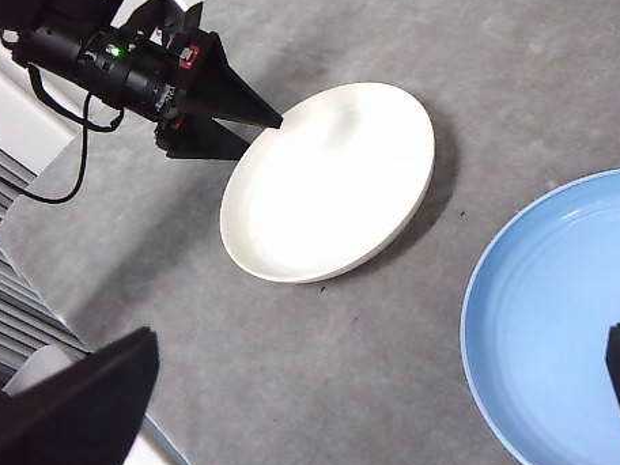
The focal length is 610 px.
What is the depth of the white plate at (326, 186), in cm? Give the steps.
True span ≈ 19.2 cm
Edges: (237, 262), (422, 108)
Span in pixels = √((422 − 237)² + (262 − 108)²) = 241 px
Depth = focal length × true span ÷ span in pixels = 610 × 19.2 ÷ 241 = 48.6 cm
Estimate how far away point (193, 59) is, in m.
0.446
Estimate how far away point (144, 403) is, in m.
0.118
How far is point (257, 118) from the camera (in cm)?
51.3
